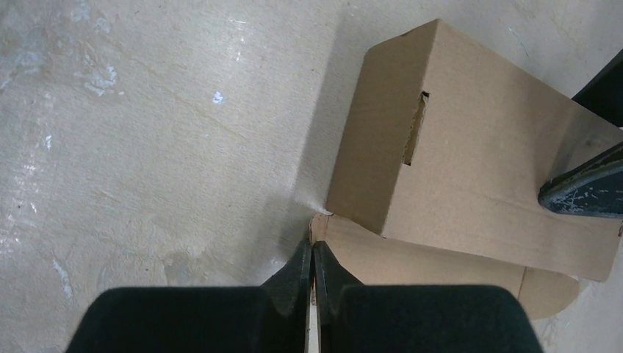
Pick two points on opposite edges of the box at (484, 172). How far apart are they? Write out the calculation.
Actual span ≈ 8.9 cm
Edge pixels: (465, 252), (512, 64)
Apparent span = √((512 − 465)² + (252 − 64)²) = 194 px
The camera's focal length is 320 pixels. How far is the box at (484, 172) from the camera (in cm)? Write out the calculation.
Distance = focal length × actual span ÷ apparent span = 320 × 8.9 ÷ 194 = 14.7 cm
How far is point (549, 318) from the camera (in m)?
0.268
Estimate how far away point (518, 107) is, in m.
0.150
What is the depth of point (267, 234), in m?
0.162
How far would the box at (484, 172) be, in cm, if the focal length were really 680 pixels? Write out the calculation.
Distance = focal length × actual span ÷ apparent span = 680 × 8.9 ÷ 194 = 31.2 cm
